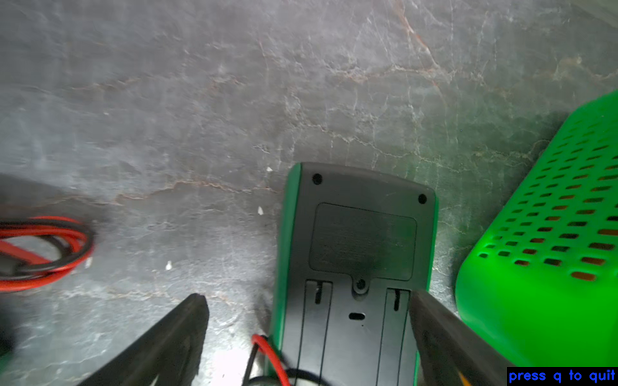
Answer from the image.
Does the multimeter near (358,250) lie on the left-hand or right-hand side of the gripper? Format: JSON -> {"result": "right"}
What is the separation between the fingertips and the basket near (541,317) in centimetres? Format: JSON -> {"result_cm": 9.7}
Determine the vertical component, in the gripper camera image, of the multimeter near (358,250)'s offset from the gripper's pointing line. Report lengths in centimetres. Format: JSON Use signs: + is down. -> {"down_cm": -1.1}
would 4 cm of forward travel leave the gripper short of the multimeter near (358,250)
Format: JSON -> {"result": false}
